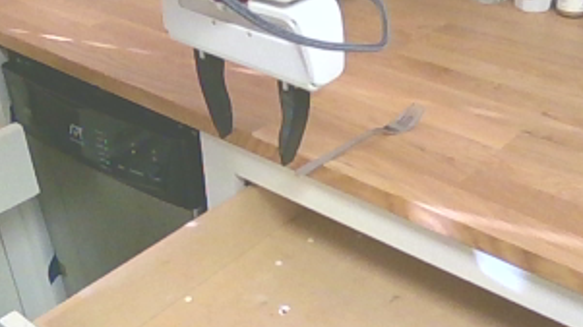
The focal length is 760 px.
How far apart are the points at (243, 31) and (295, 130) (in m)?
0.10
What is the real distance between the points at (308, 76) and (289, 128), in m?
0.07
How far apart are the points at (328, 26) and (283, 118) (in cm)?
11.1
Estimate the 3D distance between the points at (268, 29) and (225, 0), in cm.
4.3
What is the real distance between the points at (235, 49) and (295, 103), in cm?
7.3
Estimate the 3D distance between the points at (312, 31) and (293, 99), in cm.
8.4
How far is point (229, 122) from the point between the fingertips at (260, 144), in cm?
4.2
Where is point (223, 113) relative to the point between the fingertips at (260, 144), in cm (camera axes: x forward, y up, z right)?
0.4, 3.1, -3.7
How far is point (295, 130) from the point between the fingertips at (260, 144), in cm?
6.4
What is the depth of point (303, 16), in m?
0.60
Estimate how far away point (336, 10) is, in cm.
62.1
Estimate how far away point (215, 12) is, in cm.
68.0
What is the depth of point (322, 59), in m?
0.62
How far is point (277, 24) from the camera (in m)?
0.63
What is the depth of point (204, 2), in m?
0.69
